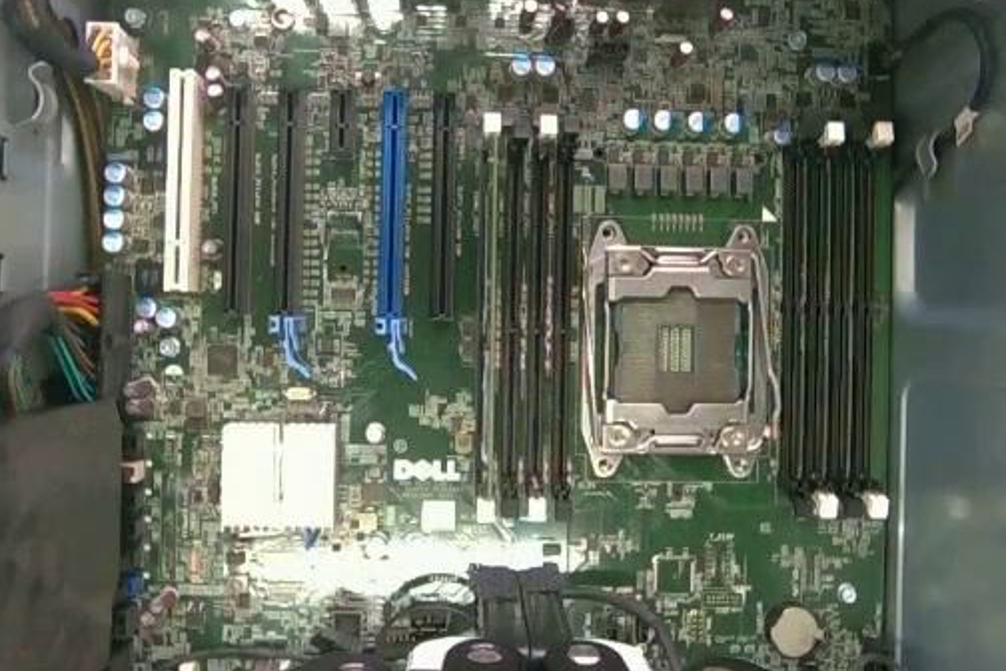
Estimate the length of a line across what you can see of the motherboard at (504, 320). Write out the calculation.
Real size ≈ 30.6 cm
Opposite edges: (137, 318), (888, 323)
Size in pixels = √((888 - 137)² + (323 - 318)²) = 751 px
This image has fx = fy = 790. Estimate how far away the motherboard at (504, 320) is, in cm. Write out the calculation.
Depth = focal length × real size / size in pixels = 790 × 30.6 / 751 = 32.2 cm
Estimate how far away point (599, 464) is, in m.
0.321
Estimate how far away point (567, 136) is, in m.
0.307
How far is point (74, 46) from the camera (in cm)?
27.0
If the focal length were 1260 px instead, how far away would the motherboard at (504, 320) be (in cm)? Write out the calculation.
Depth = focal length × real size / size in pixels = 1260 × 30.6 / 751 = 51.3 cm
